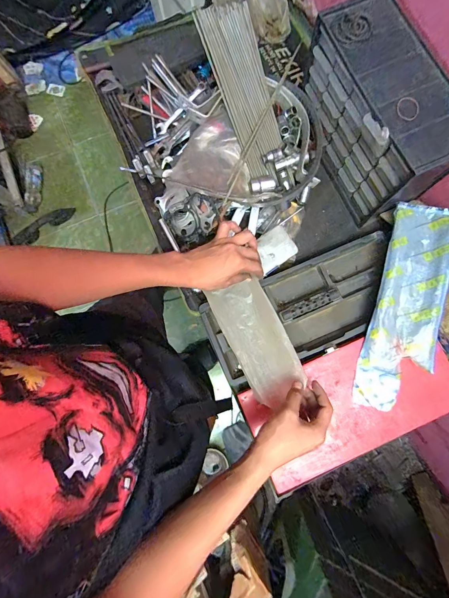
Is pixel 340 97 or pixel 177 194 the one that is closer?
pixel 340 97

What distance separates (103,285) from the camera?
41.8 cm

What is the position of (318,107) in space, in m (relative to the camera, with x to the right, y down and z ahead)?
(0.176, -0.359, 0.526)

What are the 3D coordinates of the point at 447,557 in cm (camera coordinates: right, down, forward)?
(70.7, 81.2, 97.1)

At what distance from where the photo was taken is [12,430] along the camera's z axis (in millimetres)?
237

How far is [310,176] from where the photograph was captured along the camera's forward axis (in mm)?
526

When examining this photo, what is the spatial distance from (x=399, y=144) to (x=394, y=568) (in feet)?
4.418

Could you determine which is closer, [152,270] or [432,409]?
[152,270]

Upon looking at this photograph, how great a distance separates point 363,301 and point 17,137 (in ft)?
5.627

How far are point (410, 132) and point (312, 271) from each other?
276 mm

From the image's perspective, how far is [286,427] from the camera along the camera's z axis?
1.385 feet

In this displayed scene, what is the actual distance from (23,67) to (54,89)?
0.179 m

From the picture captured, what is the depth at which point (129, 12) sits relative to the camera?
136.5 cm

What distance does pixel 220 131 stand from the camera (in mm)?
548

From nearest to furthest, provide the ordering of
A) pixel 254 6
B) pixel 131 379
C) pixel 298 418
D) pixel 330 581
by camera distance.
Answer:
pixel 131 379 < pixel 298 418 < pixel 254 6 < pixel 330 581

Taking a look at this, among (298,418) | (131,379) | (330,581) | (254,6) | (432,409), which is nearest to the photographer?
(131,379)

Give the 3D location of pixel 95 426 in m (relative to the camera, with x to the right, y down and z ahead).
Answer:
(-0.119, 0.117, 0.293)

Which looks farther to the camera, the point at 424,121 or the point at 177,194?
the point at 177,194

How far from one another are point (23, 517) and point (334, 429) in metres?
0.465

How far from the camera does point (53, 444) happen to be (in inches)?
9.90

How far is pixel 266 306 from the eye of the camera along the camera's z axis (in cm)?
54.0

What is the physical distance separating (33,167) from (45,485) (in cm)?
154.2

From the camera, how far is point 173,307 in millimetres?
1357
